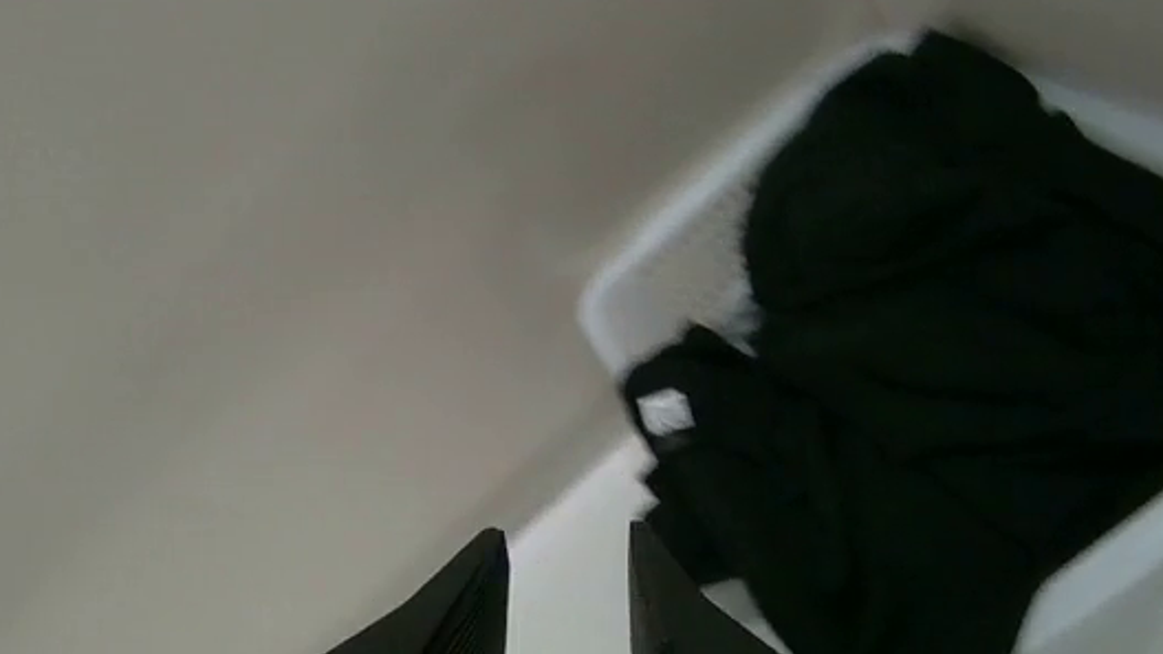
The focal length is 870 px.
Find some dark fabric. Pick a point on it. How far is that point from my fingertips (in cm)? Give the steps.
Where the fingertips would meet: pixel (565, 545), depth ≈ 14.9 cm
Dark fabric: pixel (1014, 331), depth ≈ 41.1 cm
Ahead = object depth - fingertip depth = 41.1 - 14.9 = 26.2 cm
Right of the fingertips ≈ 20.6 cm
Down from the fingertips ≈ -6.8 cm
Distance = sqrt(ahead^2 + right^2 + down^2) = sqrt(26.2^2 + 20.6^2 + (-6.8)^2) = 34.0 cm
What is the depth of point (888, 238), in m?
0.475
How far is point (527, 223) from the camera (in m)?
0.526
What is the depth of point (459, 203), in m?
0.504
